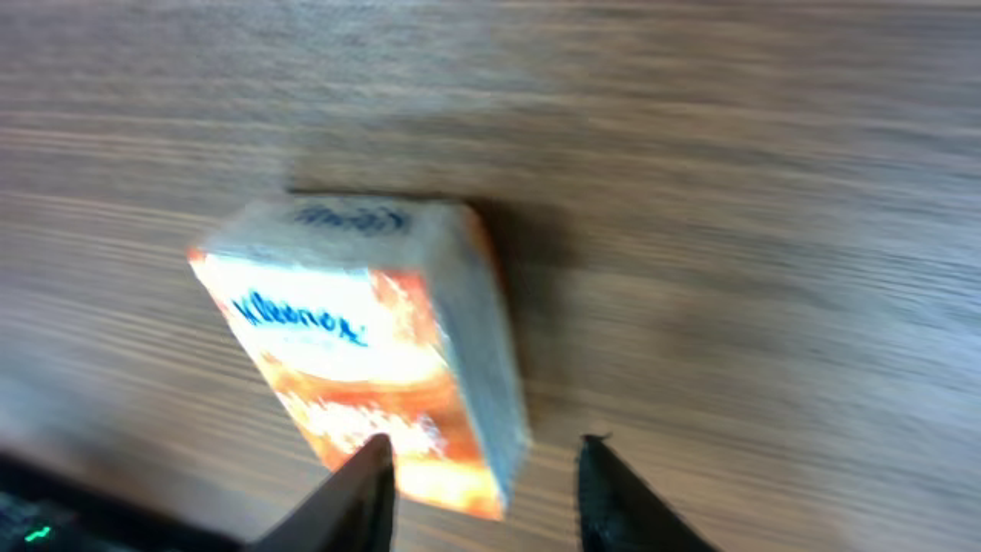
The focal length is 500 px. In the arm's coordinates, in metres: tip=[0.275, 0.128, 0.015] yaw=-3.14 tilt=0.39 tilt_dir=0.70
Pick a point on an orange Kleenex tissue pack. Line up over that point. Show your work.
Orange Kleenex tissue pack: at (348, 278)
Spot straight below the gripper: (498, 420)
Offset right in the picture ≈ -0.024 m
Offset up in the picture ≈ 0.035 m
Picture right, in the arm's axes = (cos(yaw), sin(yaw)) = (cos(-3.14), sin(-3.14)) = (-1.000, -0.002)
Picture up, in the arm's axes = (-sin(yaw), cos(yaw)) = (0.002, -1.000)
Move = offset right * picture right + offset up * picture up = -0.024 * (-1.000, -0.002) + 0.035 * (0.002, -1.000) = (0.024, -0.035) m
New position = tip + move = (0.275, 0.128) + (0.024, -0.035) = (0.299, 0.093) m
Distance to move = sqrt(0.024^2 + (-0.035)^2) = 0.042 m
Already lined up (within 0.02 m)? 0.042 >= 0.02, so no
